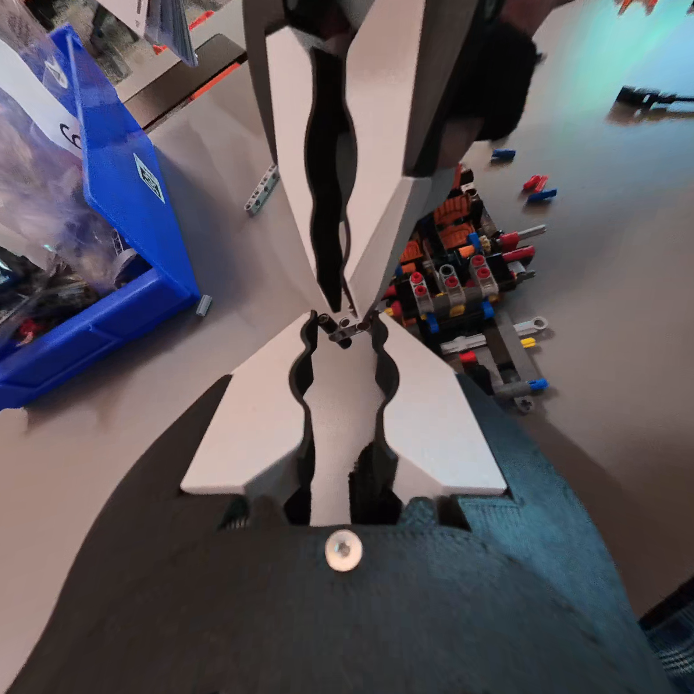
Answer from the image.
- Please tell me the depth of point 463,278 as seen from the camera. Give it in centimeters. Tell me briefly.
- Relative to the camera, point 463,278 sits at a depth of 16.3 centimeters.
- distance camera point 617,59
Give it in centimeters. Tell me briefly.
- From the lens, point 617,59 is about 22.6 centimeters away.
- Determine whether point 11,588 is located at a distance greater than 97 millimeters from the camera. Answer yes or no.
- yes
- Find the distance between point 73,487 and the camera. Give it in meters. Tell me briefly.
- The depth of point 73,487 is 0.215 meters.
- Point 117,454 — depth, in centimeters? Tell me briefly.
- From the viewpoint of this photo, point 117,454 is 21.5 centimeters away.
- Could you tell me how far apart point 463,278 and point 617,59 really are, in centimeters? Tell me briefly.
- A straight line from point 463,278 to point 617,59 would be 23.9 centimeters long.
